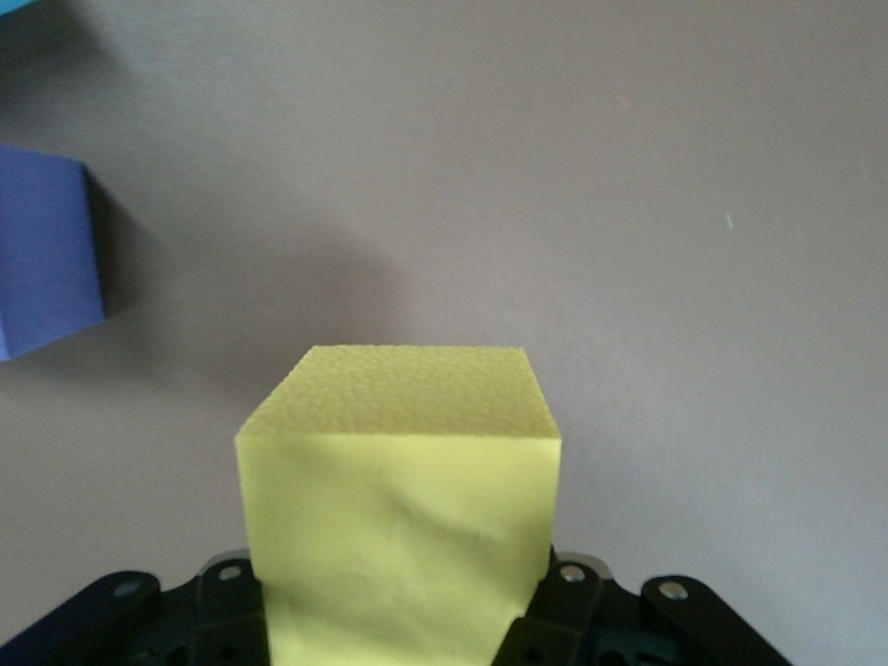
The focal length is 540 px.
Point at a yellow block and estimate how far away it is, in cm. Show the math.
Pixel: (398, 465)
Endpoints: (244, 506), (554, 506)
Size in pixels = 554 - 244 = 310 px
Real size ≈ 6.0 cm
Distance from the camera = focal length * real size / size in pixels = 540 * 6.0 / 310 = 10.5 cm
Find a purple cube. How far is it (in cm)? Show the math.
Pixel: (50, 292)
Endpoints: (52, 156), (52, 340)
Size in pixels = 340 - 156 = 184 px
Real size ≈ 6.1 cm
Distance from the camera = focal length * real size / size in pixels = 540 * 6.1 / 184 = 17.9 cm
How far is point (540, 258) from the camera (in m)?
0.231
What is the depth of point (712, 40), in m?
0.223
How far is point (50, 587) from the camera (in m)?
0.227
